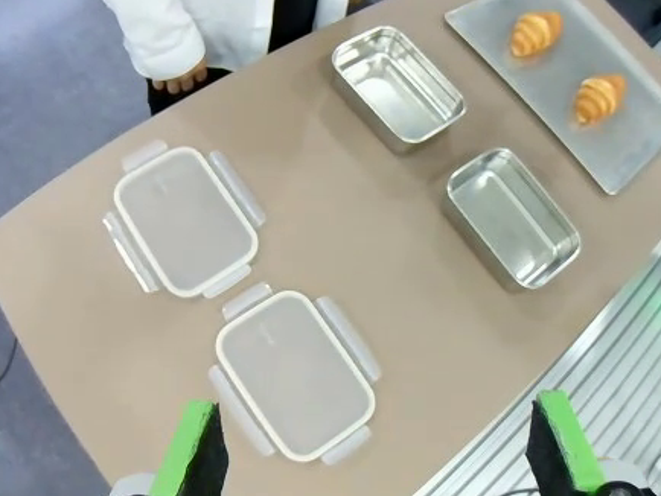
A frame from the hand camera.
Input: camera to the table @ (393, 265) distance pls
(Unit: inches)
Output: Approximately 27.8 in
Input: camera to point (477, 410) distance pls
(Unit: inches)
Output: Approximately 25.8 in
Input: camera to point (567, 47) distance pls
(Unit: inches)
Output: Approximately 35.3 in
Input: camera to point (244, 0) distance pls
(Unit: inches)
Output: Approximately 27.9 in
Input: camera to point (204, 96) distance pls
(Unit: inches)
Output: Approximately 29.6 in
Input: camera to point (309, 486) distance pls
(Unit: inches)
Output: Approximately 23.6 in
